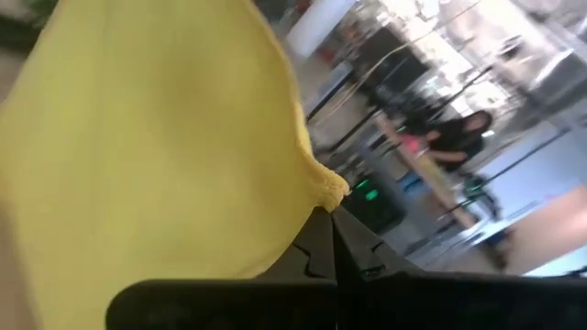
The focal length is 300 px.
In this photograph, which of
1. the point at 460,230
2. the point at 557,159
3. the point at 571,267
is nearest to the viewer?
the point at 460,230

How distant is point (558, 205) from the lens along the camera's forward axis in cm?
363.5

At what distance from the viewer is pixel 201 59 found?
19.1 cm

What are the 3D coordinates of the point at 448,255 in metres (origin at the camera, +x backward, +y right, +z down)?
(-3.864, 2.008, 1.155)

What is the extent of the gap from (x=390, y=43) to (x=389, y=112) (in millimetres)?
649

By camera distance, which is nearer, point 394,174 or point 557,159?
point 394,174

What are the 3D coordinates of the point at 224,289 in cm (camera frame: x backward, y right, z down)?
(-3.5, -0.8, 1.4)

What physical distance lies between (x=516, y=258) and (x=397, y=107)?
280.8 centimetres

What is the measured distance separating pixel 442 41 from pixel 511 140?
142.9cm

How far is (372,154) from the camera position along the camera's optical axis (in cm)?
295.2

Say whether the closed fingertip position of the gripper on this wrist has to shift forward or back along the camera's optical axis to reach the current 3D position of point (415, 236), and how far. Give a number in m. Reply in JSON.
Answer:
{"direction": "forward", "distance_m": 2.595}

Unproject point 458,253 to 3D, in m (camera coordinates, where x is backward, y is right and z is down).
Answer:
(-4.023, 2.217, 1.179)

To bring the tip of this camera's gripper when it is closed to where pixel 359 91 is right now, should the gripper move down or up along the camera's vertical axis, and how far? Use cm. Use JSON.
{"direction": "up", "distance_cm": 78.7}

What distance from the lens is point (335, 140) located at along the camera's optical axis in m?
3.354

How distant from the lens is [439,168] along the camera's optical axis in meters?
2.743

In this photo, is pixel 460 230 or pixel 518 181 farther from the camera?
pixel 518 181

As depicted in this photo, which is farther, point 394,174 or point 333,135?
point 333,135

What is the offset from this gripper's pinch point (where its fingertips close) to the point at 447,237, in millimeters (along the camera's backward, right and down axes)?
(-2442, 1299, 594)

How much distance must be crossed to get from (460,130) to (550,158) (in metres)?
1.351

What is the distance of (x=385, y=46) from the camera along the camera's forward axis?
2860 millimetres

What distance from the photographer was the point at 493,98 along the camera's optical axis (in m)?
3.330

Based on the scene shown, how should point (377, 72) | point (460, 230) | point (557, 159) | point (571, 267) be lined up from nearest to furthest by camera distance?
point (460, 230)
point (377, 72)
point (557, 159)
point (571, 267)

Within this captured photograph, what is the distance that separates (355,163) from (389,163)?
0.330m

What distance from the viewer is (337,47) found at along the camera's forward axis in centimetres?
477.3

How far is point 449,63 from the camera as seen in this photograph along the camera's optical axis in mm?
3580

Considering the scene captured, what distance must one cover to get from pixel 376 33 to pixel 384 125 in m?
0.949

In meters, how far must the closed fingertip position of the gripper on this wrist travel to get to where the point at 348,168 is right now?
2.996
